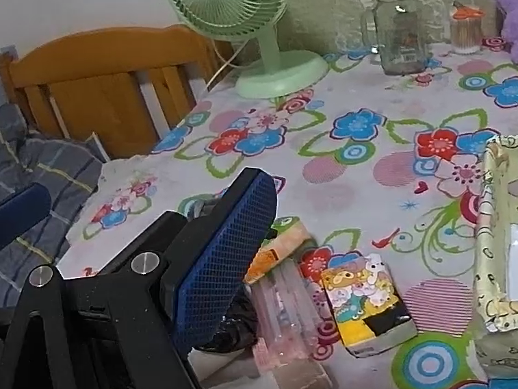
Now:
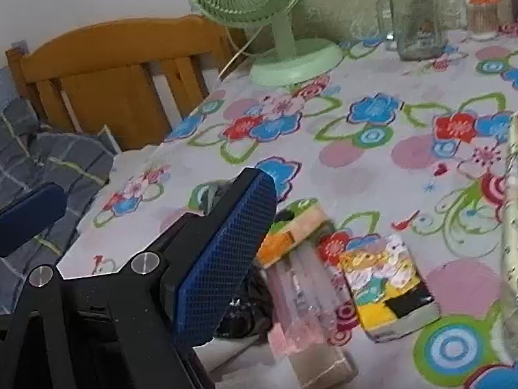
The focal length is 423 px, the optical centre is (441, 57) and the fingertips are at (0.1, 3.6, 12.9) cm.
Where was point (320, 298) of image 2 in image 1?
[302, 315]
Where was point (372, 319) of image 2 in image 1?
[352, 336]
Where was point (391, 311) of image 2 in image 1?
[370, 329]
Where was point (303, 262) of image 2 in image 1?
[286, 279]
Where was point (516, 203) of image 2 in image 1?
[489, 230]
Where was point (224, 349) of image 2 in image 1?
[211, 362]
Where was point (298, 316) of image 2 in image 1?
[280, 332]
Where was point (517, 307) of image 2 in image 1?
[487, 331]
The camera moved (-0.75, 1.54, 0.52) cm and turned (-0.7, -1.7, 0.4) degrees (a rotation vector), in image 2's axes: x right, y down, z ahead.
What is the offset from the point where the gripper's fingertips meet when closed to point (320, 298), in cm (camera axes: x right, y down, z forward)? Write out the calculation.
Same point in image 1: (302, 315)
Lens distortion: too large to triangulate
Estimated depth: about 23.4 cm
Right of the camera: about -7.9 cm
Down from the camera: about 15.7 cm
Offset = (right, down, depth) - fingertips = (-7.9, 15.7, 23.4) - (0.1, 3.6, 12.9) = (-8.0, 12.1, 10.5) cm
Between the fingers? no
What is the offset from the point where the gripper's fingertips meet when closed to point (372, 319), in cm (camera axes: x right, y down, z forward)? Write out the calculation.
Same point in image 1: (352, 336)
Lens distortion: too large to triangulate
Estimated depth: about 23.1 cm
Right of the camera: about -4.4 cm
Down from the camera: about 16.8 cm
Offset = (right, down, depth) - fingertips = (-4.4, 16.8, 23.1) - (0.1, 3.6, 12.9) = (-4.5, 13.2, 10.2) cm
Between the fingers? no
